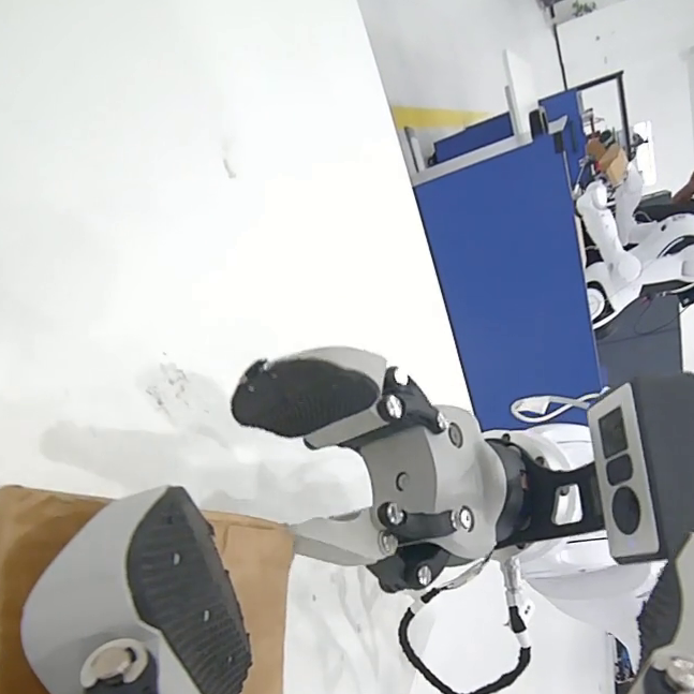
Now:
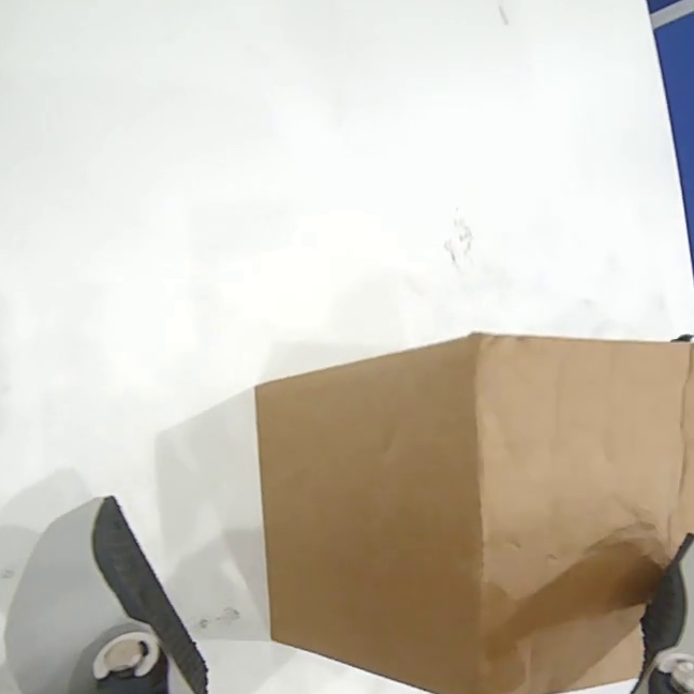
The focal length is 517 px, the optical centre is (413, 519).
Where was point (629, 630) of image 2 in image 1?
out of view
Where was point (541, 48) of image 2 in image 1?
[277, 198]
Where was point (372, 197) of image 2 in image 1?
[36, 346]
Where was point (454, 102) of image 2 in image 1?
[160, 248]
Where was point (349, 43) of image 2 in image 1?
[7, 191]
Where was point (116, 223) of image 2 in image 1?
out of view
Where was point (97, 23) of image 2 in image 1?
out of view
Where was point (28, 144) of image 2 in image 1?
out of view
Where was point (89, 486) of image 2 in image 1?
out of view
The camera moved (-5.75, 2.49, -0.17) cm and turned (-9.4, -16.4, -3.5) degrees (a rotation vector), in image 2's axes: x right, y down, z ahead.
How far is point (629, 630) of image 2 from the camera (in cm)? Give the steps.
Same point in image 1: out of view, so can't triangulate
Estimated depth ≈ 12.7 cm
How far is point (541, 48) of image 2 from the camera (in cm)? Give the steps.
Same point in image 1: (277, 198)
Lens distortion: too large to triangulate
Estimated depth ≈ 27.8 cm
